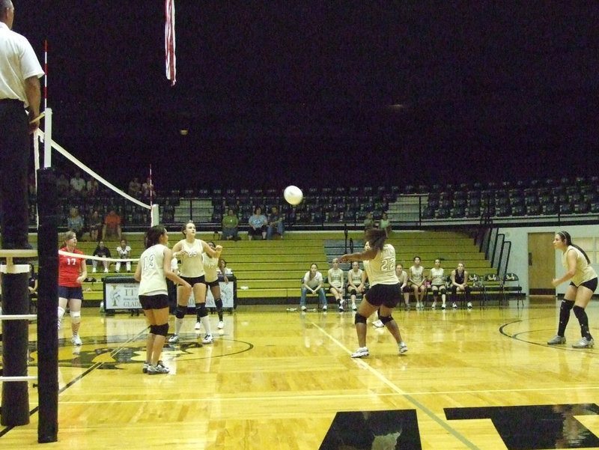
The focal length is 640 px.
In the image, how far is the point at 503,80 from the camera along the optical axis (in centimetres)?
2311

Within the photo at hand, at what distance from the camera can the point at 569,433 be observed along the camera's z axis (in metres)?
4.43

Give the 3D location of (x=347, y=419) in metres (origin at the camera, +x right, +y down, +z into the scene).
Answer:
(0.37, 1.50, 4.93)

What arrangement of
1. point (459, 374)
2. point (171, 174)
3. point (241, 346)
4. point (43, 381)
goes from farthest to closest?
point (171, 174)
point (241, 346)
point (459, 374)
point (43, 381)

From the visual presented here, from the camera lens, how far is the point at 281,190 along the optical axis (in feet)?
88.7

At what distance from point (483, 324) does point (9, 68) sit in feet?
36.1

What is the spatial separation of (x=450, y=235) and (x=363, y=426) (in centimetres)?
2048

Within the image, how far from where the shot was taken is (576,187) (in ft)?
76.1

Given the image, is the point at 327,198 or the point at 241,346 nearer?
the point at 241,346

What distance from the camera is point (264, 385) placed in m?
6.56

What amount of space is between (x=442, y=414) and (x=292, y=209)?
20177 mm

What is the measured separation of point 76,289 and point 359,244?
1441cm

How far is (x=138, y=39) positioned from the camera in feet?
61.8

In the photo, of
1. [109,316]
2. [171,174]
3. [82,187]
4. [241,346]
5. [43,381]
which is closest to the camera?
[43,381]

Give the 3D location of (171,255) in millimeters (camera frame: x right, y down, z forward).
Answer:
(-1466, 351, 7297)

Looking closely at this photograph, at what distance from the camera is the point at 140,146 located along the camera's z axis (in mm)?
27016

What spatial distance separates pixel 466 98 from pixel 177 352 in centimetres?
1918

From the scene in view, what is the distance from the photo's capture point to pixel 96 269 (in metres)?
20.3

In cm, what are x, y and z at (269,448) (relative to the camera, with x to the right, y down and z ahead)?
(-20, 147, 420)

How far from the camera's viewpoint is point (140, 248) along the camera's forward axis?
22.0 meters

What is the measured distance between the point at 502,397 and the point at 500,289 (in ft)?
46.6

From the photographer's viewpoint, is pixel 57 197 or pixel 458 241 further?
pixel 458 241

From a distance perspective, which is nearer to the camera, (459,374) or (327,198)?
(459,374)
